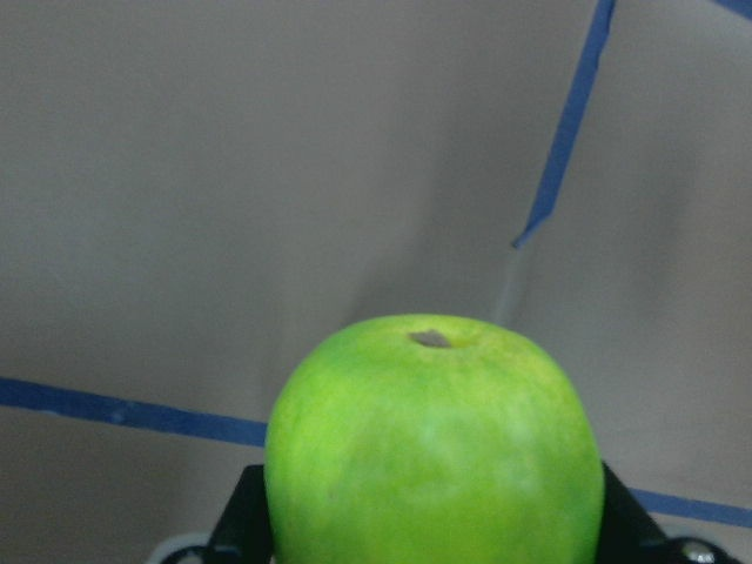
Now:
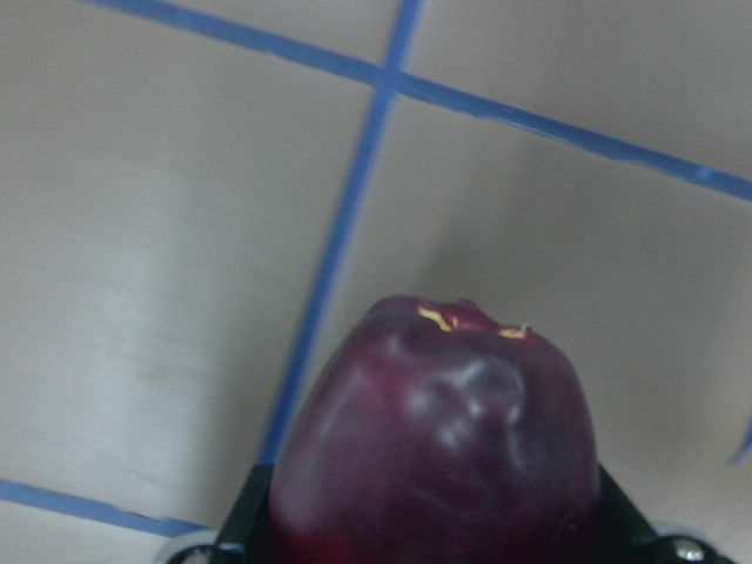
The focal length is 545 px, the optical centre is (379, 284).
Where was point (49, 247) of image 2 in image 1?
out of view
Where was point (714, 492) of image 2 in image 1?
[434, 277]
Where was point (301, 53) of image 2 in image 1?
out of view
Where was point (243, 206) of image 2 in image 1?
out of view
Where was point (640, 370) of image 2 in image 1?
[333, 96]
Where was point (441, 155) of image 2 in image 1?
out of view
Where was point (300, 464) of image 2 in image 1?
moved
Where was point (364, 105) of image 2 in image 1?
out of view
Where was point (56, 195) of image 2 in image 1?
out of view
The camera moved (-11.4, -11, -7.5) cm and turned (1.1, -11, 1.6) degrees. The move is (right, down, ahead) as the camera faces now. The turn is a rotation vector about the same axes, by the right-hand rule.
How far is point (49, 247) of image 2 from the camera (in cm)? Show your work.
In image 1: out of view, so can't triangulate
Depth ≈ 25.7 cm
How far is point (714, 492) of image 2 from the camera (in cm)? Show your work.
In image 1: (434, 277)
Lens distortion: small
Without the rotation = (434, 277) rotated by (-1.1, 11, -1.6) degrees = (543, 284)
Disparity in y = 284 - 492 = -208 px
Pixels from centre = 284 - 284 = 0 px
Depth = (focal length × move down - pixels from centre × move ahead) / disparity = (545 × (-11) - 0 × (-7.5)) / (-208) = (-5995 - 0) / (-208) = -5995 / (-208) = 28.8 cm
